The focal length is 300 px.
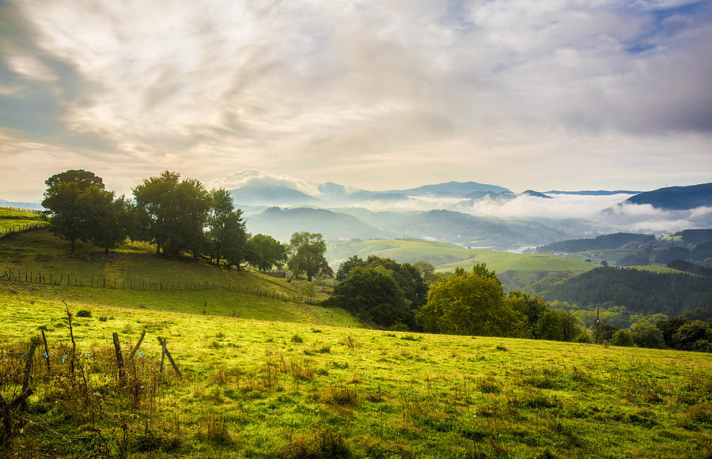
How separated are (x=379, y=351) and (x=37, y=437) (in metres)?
15.1

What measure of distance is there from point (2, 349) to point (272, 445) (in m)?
11.1

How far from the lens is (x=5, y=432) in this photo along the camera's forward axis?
6520 mm

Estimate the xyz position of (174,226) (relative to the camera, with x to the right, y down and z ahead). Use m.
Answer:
(-35.57, -0.62, 59.75)

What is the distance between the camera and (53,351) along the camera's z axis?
12.4 metres

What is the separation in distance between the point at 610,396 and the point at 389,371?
911 cm

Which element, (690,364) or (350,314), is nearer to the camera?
(690,364)

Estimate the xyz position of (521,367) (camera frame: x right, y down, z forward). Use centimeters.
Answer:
(909, 759, 1672)

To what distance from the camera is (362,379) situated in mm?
13172

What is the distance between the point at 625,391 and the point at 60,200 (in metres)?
70.5

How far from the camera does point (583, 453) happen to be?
8.29m

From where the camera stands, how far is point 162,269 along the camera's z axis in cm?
5409

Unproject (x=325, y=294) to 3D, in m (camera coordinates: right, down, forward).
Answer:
(-7.65, 16.29, 76.56)

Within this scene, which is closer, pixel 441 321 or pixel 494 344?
pixel 494 344

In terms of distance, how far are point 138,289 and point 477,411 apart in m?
46.4

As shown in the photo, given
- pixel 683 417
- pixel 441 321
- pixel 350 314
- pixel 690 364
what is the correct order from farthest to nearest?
pixel 350 314 > pixel 441 321 > pixel 690 364 > pixel 683 417

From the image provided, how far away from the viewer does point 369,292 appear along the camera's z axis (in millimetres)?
66438

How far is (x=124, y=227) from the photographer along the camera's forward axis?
54.8m

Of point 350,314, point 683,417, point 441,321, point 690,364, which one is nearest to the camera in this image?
point 683,417

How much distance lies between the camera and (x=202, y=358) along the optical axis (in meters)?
14.8

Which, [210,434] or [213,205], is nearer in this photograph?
[210,434]

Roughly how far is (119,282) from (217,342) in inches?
1416

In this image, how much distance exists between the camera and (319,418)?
31.0 feet
